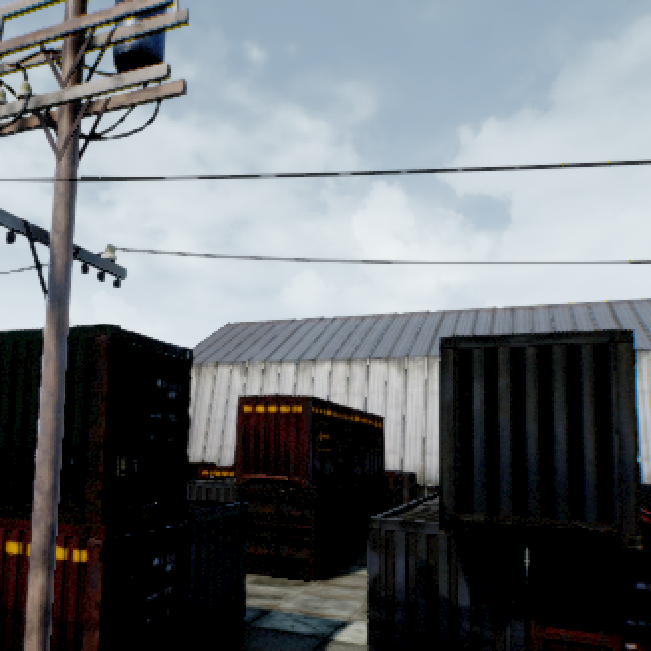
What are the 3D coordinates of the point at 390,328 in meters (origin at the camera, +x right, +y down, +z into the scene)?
(5.26, 0.52, 57.23)

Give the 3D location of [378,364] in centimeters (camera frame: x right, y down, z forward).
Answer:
(371, 318, 4957)

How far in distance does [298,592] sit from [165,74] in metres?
16.4

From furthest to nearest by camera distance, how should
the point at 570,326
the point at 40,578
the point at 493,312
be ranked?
the point at 493,312 → the point at 570,326 → the point at 40,578

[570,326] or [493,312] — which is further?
[493,312]

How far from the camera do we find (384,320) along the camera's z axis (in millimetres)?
59979

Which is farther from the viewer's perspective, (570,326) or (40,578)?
(570,326)

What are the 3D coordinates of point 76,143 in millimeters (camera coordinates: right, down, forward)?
(-2326, -1663, 5774)

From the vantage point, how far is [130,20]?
6077 mm

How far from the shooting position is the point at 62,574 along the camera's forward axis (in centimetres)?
876

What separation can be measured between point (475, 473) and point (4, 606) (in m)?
7.52

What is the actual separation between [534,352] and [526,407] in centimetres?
83

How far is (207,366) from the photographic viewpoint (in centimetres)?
5371

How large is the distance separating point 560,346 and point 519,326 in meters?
45.0

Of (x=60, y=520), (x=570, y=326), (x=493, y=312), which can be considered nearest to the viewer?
(x=60, y=520)

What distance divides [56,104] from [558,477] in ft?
26.3

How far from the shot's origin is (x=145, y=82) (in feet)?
18.0

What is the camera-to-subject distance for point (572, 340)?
975 centimetres

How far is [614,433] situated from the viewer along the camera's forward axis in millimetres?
9361

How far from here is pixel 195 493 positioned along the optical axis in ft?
70.6

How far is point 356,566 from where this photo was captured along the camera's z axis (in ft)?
75.7

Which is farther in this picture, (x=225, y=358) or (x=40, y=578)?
(x=225, y=358)

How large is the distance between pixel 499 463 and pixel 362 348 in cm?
4298
